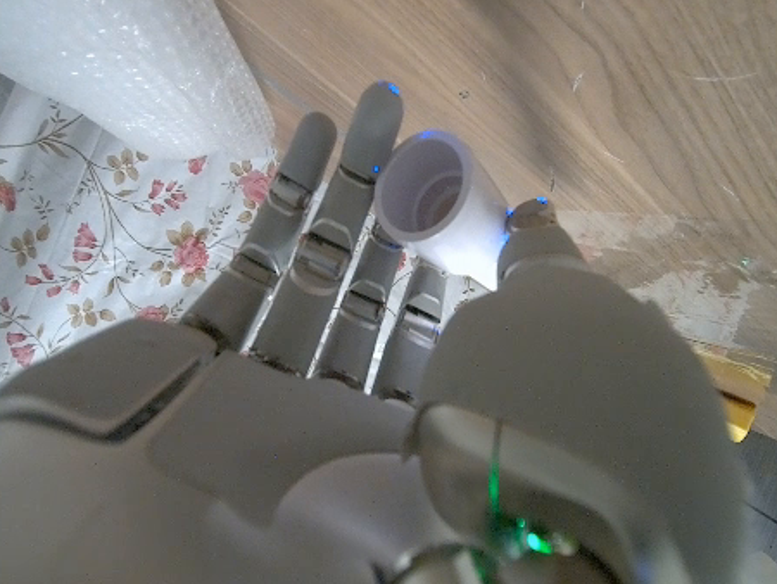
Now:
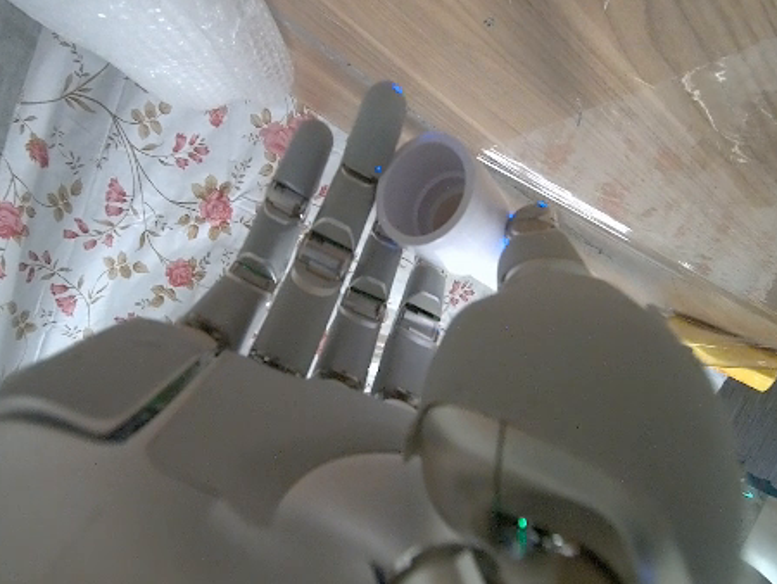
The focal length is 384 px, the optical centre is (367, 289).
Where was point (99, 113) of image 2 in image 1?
[73, 158]
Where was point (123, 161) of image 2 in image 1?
[95, 206]
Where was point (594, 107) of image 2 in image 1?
[566, 176]
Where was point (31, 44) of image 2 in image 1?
[8, 88]
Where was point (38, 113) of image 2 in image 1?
[8, 156]
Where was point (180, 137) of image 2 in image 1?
[157, 183]
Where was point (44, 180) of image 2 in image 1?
[8, 224]
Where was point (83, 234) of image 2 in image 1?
[47, 280]
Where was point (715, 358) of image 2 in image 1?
hidden
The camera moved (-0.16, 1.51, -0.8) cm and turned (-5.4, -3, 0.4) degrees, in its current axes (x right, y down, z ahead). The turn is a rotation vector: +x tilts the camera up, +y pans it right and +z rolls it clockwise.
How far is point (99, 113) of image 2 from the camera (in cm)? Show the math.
Same point in image 1: (73, 158)
Lens distortion: small, but non-square pixels can throw off triangulation
Depth: about 58.8 cm
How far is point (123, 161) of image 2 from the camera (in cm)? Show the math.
Same point in image 1: (95, 206)
Lens distortion: small, but non-square pixels can throw off triangulation
Depth: about 61.0 cm
